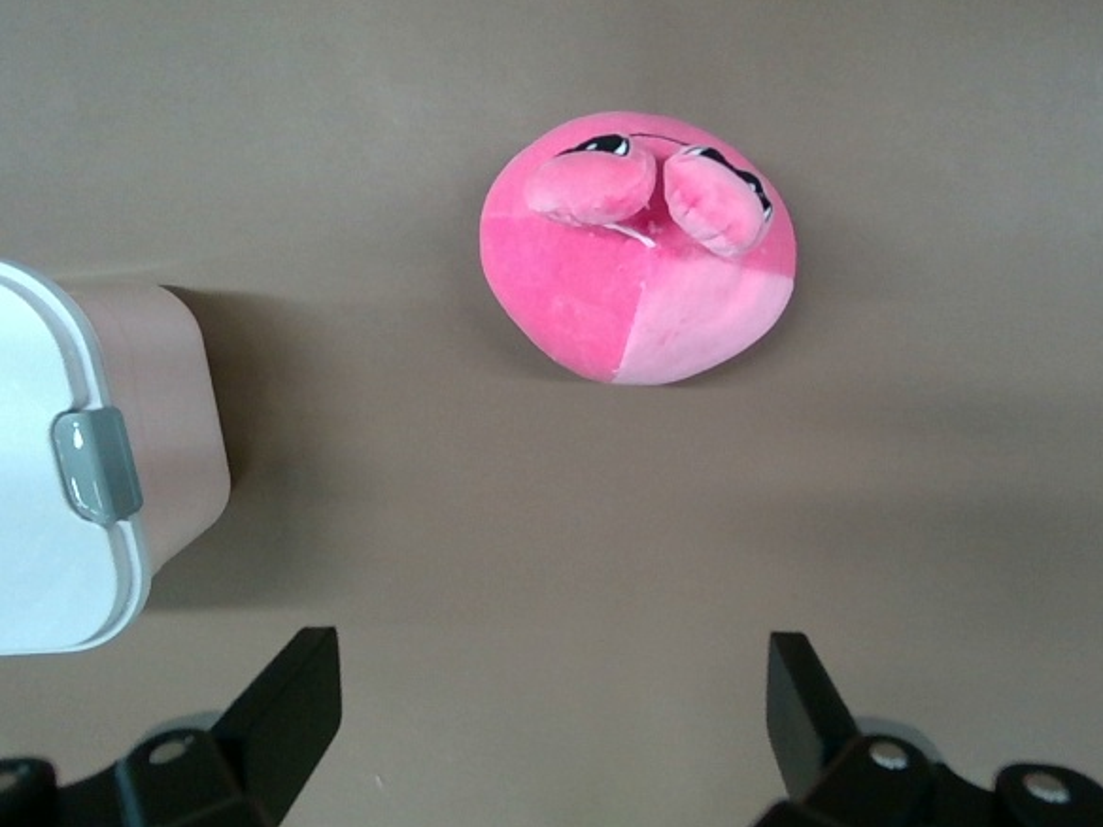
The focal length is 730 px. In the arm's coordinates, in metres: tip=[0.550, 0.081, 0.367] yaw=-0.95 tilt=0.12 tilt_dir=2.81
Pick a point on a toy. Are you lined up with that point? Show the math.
Toy: pixel (639, 248)
Spot straight below the gripper: (639, 374)
Gap right in the image ≈ 0.006 m
Gap up in the image ≈ 0.088 m
Image right, in the arm's axes = (cos(yaw), sin(yaw)) = (cos(-0.95), sin(-0.95)) = (0.582, -0.813)
Image up, in the arm's axes = (-sin(yaw), cos(yaw)) = (0.813, 0.582)
Move = gap right × image right + gap up × image up = 0.006 × (0.582, -0.813) + 0.088 × (0.813, 0.582) = (0.075, 0.046) m
New position = tip + move = (0.550, 0.081) + (0.075, 0.046) = (0.625, 0.127) m
Length of the move = √(0.075² + 0.046²) = 0.088 m
Lined up (within 0.02 m)? 0.088 ≥ 0.02, so no
